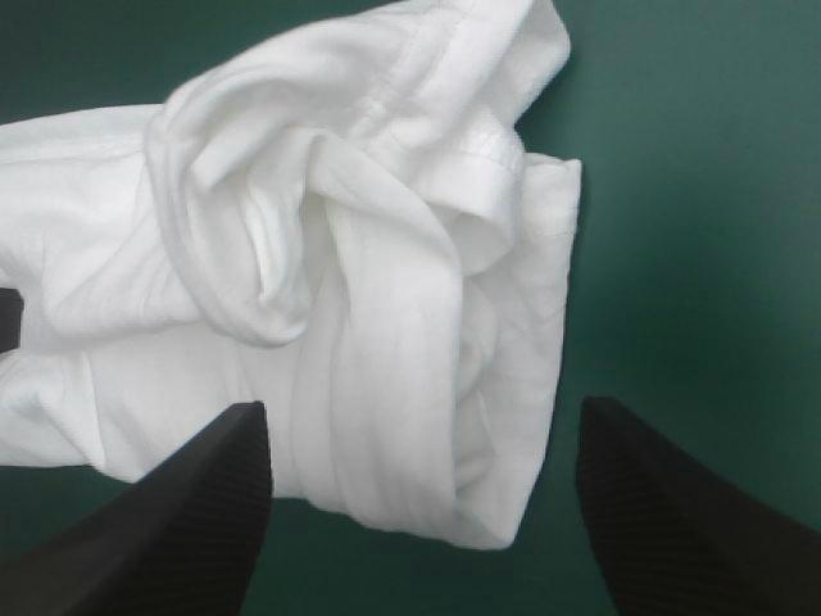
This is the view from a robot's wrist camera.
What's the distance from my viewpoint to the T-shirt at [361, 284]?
roughly 15.3 cm
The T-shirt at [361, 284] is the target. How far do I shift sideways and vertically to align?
1.3 cm left, then 1.8 cm up
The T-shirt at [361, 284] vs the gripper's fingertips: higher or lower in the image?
higher
